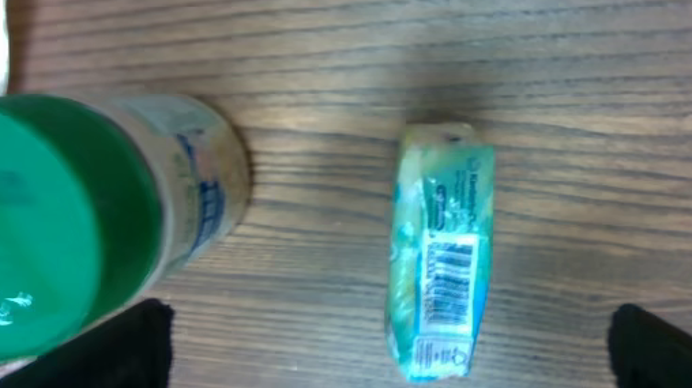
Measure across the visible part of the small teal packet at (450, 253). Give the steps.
Physical size ≈ 2.8 cm
Edge pixels: (391, 249), (490, 256)
Size in the image = √((490 - 391)² + (256 - 249)²) = 99 px
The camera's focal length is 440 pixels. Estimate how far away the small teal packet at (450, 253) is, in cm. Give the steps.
Depth = focal length × physical size / size in the image = 440 × 2.8 / 99 = 12.4 cm
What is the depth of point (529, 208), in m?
0.17
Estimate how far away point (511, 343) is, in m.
0.18
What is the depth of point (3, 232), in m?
0.10
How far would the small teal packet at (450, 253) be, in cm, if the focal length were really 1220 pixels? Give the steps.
Depth = focal length × physical size / size in the image = 1220 × 2.8 / 99 = 34.5 cm
